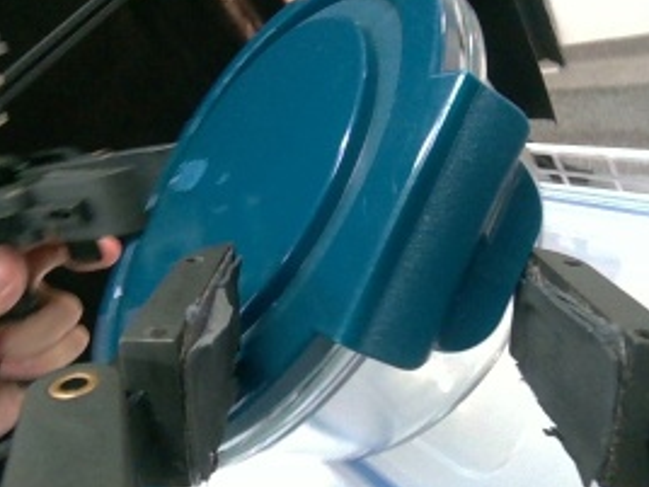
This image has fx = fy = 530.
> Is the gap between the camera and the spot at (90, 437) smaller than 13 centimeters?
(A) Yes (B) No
A
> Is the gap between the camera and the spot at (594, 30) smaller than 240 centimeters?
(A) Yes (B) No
A
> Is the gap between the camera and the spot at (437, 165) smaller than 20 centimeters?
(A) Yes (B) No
A
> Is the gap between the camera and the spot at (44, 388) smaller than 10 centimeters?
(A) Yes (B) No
A
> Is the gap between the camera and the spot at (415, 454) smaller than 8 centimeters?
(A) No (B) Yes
A
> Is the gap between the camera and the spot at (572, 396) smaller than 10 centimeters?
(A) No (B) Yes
B
